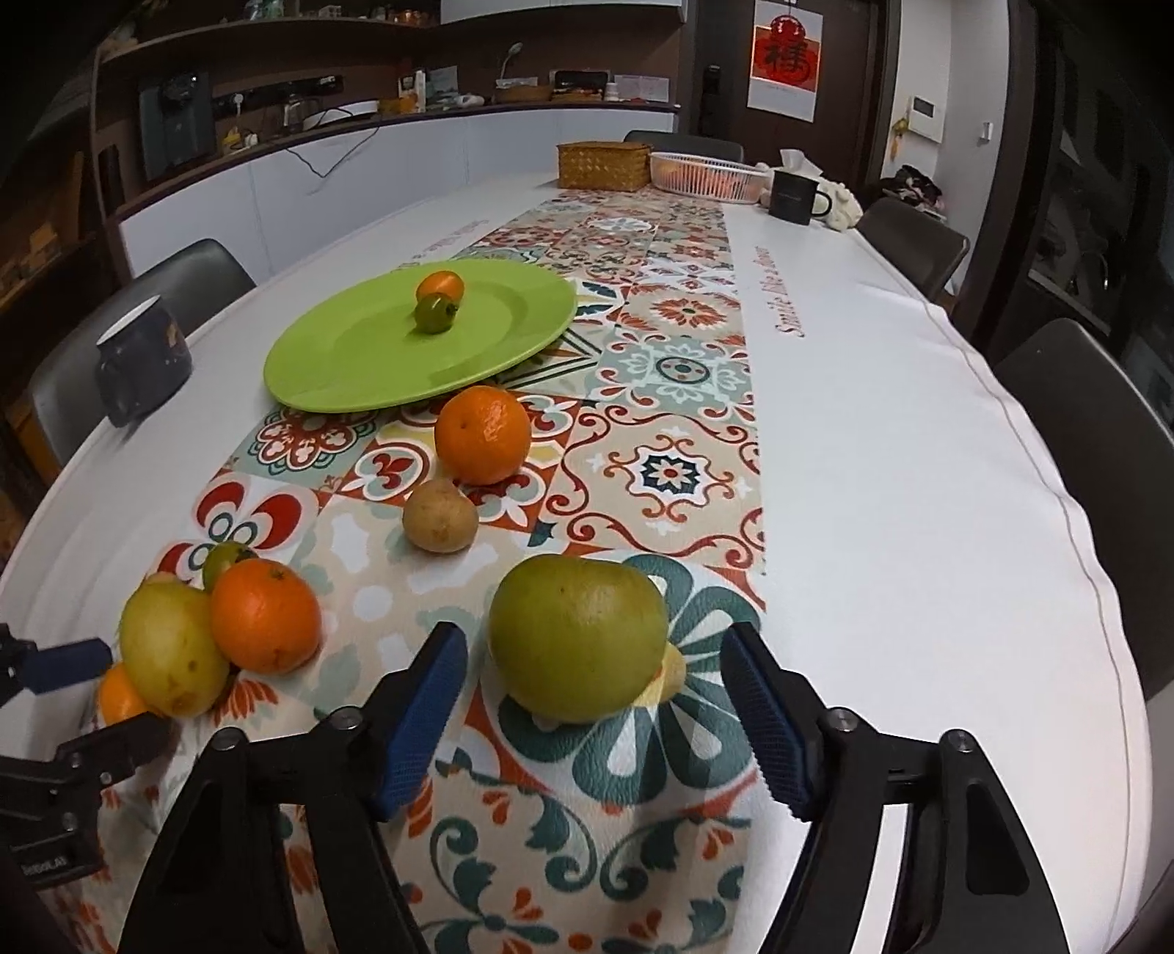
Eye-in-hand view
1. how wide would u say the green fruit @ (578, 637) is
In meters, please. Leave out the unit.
0.048
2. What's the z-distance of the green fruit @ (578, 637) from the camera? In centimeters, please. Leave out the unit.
10.3
